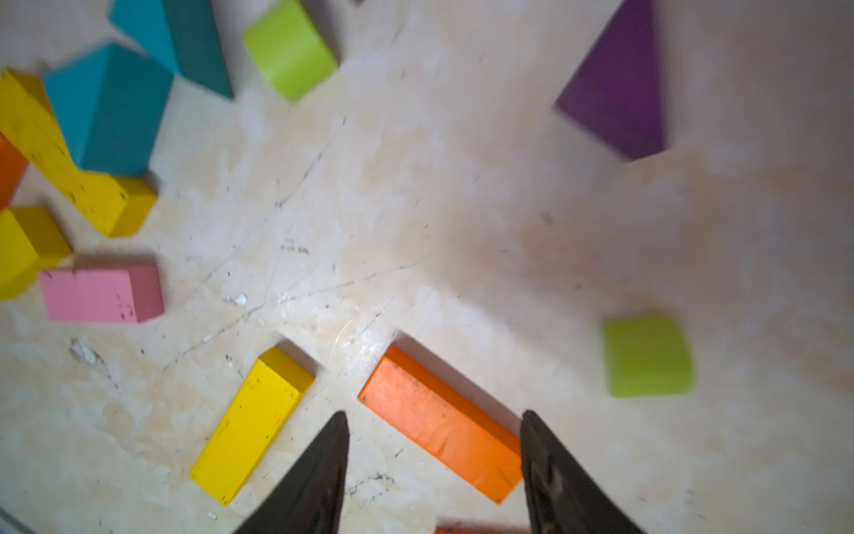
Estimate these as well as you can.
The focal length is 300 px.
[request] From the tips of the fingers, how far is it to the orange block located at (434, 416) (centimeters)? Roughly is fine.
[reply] 6cm away.
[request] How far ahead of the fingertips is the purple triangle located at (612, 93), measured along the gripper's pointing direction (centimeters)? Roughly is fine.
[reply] Something like 6cm.
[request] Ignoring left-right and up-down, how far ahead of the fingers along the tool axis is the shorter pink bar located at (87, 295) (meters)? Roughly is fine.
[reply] Around 0.08m forward.
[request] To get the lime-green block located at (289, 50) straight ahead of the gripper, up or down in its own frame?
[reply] It's up.
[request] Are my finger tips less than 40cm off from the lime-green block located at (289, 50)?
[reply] yes
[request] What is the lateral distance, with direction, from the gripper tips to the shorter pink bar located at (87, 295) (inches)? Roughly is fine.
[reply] Approximately 7in to the left.
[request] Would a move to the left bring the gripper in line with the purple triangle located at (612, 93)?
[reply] no
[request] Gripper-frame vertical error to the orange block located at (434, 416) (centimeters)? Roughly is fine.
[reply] In the tool frame, the vertical correction needed to align with the orange block located at (434, 416) is 4cm down.
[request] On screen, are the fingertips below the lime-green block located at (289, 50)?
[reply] Yes.
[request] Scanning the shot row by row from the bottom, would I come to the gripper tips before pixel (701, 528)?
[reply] No.
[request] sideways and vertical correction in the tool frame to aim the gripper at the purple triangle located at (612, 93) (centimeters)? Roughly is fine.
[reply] It's 7cm to the right and 9cm up in the gripper's frame.
